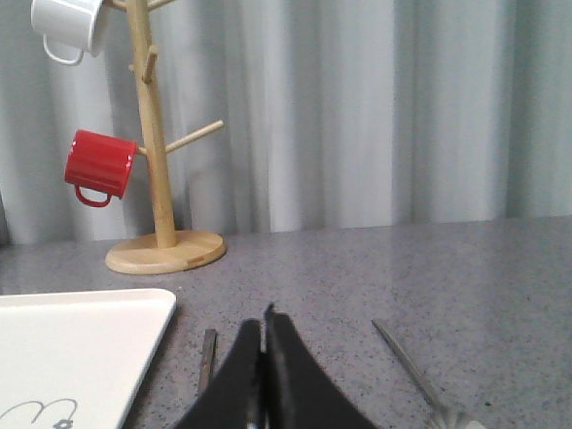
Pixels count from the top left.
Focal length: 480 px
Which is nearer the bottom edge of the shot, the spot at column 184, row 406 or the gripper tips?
the spot at column 184, row 406

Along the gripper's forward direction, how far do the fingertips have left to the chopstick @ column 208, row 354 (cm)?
21 centimetres

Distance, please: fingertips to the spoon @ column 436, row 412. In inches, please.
8 inches

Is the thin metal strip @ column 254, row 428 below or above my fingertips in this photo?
below

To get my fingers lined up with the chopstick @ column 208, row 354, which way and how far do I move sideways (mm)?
left by 42 millimetres

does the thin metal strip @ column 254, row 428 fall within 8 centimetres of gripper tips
yes

